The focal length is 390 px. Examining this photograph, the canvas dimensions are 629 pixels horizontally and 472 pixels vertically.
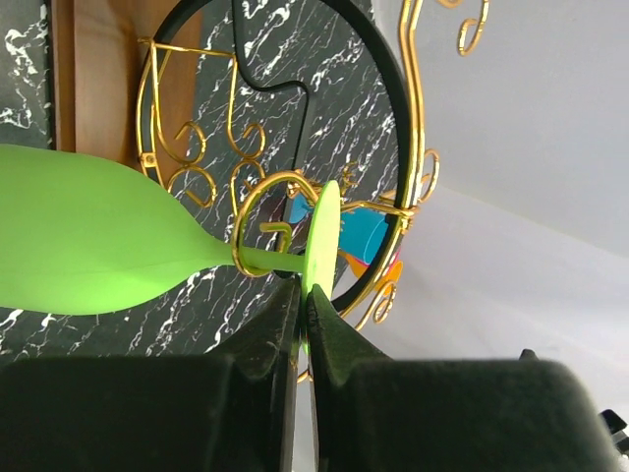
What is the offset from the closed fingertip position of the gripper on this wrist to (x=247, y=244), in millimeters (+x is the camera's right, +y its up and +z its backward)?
(-95, 9, -473)

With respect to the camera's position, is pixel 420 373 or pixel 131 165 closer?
pixel 420 373

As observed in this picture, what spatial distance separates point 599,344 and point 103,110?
1019 millimetres

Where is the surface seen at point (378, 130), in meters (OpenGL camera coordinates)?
(0.157, 0.238, -0.845)

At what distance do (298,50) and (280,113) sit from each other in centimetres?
8.7

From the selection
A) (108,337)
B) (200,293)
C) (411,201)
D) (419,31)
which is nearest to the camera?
(411,201)

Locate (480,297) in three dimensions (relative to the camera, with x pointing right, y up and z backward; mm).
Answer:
(426, -146, -945)

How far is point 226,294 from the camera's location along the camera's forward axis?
2.075 feet

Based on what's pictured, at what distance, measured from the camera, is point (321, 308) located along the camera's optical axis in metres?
0.110

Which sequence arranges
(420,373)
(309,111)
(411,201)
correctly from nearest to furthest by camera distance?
(420,373) < (411,201) < (309,111)

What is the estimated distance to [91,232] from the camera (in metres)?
0.146

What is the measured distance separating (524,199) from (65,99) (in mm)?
958

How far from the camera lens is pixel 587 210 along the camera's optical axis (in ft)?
2.763

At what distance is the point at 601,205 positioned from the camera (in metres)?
0.801

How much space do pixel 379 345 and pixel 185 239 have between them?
0.890m

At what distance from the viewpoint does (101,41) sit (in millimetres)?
307

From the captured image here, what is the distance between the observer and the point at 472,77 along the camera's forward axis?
687 mm

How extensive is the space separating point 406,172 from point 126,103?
10.34 inches

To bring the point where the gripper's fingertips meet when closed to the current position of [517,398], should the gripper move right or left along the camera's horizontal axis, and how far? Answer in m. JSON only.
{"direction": "right", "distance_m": 0.019}

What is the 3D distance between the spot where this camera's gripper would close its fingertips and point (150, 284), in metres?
0.061

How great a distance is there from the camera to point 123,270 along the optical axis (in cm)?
14.8

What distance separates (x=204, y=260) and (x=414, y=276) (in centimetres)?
92.4

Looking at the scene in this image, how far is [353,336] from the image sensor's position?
8.9 cm

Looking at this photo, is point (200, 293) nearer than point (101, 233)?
No

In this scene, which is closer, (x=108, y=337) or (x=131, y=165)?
(x=131, y=165)

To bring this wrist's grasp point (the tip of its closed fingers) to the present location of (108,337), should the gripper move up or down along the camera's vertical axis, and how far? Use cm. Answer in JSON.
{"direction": "down", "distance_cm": 10.2}

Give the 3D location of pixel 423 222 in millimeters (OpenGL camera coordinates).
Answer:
(322, 44, -1071)
